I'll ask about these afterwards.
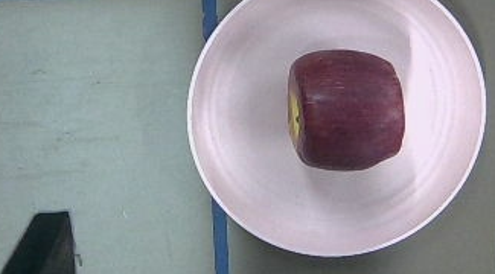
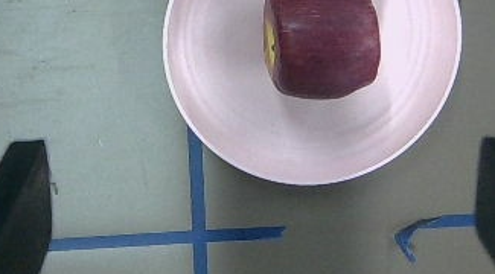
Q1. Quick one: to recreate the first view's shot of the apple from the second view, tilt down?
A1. no

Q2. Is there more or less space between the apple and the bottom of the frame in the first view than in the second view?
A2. less

